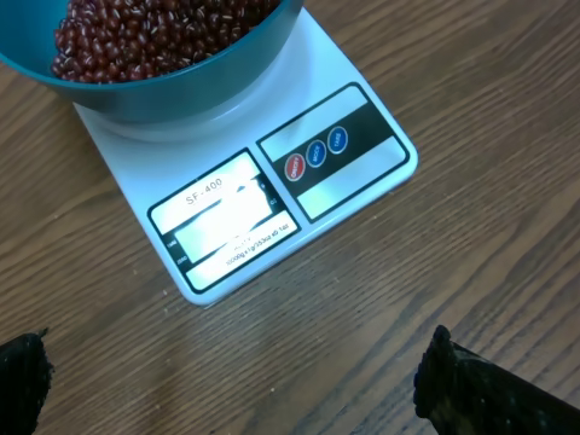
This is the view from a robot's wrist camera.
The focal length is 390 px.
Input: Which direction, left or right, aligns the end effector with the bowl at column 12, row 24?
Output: left
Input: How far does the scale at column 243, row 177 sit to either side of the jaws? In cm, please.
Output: right by 0.2 cm
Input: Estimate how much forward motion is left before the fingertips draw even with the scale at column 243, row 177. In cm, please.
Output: approximately 13.6 cm
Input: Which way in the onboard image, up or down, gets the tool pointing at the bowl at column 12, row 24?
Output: up
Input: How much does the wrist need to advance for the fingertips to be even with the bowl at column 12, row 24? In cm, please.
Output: approximately 14.1 cm
